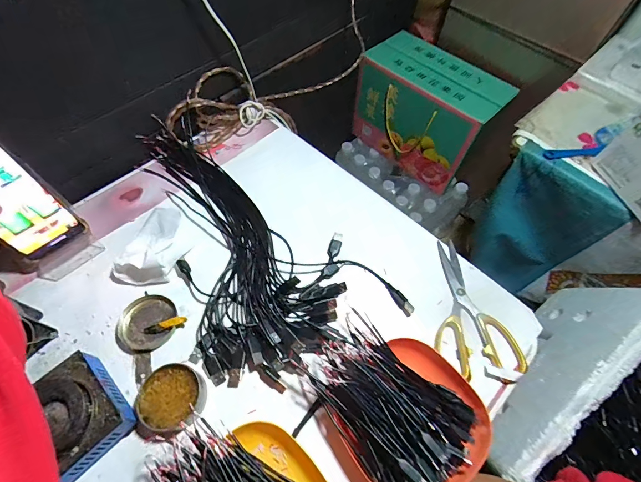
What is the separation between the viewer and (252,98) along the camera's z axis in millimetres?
572

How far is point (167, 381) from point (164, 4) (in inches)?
19.11

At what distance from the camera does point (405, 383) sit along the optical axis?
1.114ft

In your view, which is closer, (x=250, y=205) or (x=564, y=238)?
(x=250, y=205)

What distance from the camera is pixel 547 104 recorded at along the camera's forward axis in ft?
1.907

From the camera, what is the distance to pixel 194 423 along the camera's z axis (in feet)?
1.046

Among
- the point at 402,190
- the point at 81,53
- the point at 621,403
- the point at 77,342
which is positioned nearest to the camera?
the point at 77,342

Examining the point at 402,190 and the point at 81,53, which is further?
the point at 402,190

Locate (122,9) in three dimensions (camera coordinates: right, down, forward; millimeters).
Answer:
(-264, -308, 438)

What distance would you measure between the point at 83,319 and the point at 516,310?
21.35 inches

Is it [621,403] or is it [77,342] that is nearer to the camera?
[77,342]

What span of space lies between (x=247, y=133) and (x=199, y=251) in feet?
0.790

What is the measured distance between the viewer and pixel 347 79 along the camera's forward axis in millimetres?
845

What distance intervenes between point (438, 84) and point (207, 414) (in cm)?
73.4

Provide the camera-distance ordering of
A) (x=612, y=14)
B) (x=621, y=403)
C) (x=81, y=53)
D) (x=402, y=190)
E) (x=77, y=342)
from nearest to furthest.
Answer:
(x=77, y=342) < (x=81, y=53) < (x=621, y=403) < (x=612, y=14) < (x=402, y=190)

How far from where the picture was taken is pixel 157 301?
16.41 inches

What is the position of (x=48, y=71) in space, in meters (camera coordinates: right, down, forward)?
(-0.357, -0.222, 0.432)

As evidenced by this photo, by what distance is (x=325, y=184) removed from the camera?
1.685ft

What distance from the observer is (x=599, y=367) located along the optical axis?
0.422 meters

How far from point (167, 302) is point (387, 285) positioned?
283mm

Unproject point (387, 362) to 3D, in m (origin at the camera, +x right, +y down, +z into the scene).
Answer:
(0.071, 0.129, 0.349)

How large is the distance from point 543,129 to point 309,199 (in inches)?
16.60

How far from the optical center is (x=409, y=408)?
32.5 centimetres
